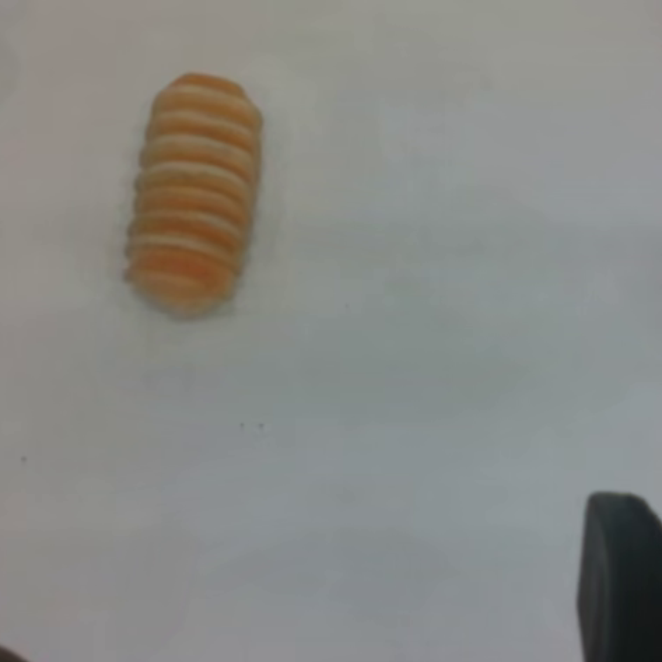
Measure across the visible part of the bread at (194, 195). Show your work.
Actual size: about 6.2 cm
Opposite edges: (136, 186), (253, 205)
Apparent size = sqrt((253 - 136)^2 + (205 - 186)^2) = 119 px
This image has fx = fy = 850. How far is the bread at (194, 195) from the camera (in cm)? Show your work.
Depth = focal length * actual size / apparent size = 850 * 6.2 / 119 = 44.3 cm
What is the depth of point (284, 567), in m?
0.408
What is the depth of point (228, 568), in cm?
40.7
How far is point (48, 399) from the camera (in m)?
0.438
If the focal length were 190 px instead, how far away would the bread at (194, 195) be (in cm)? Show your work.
Depth = focal length * actual size / apparent size = 190 * 6.2 / 119 = 9.9 cm
